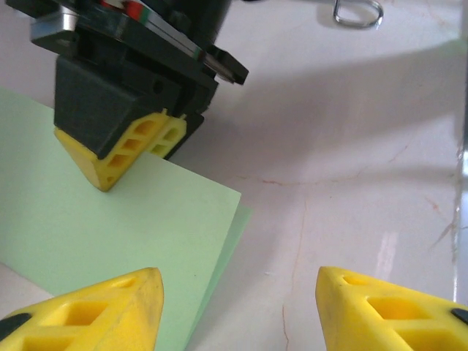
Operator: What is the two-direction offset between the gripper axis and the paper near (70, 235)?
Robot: Left by 9.9 cm; down by 3.3 cm
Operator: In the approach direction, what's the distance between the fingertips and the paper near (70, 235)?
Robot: 6.6 cm
